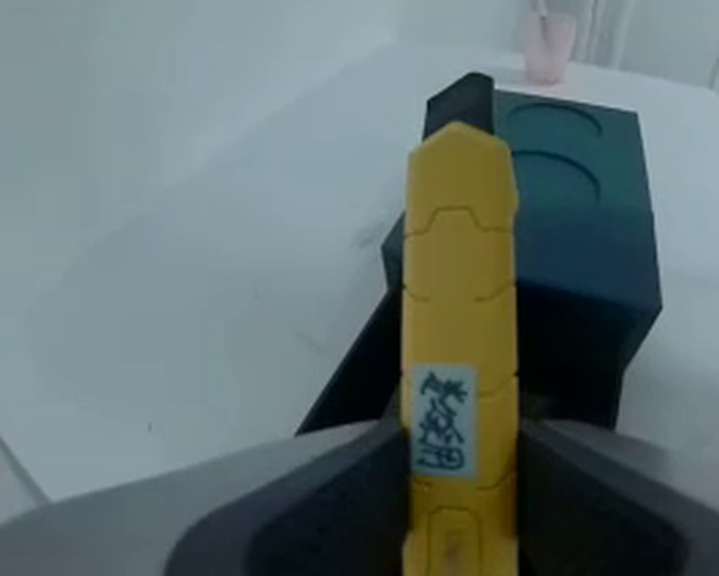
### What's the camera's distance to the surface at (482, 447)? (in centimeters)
10.3 cm.

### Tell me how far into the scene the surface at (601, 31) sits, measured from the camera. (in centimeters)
116.3 cm.

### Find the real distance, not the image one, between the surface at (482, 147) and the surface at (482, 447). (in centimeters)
8.1 cm.

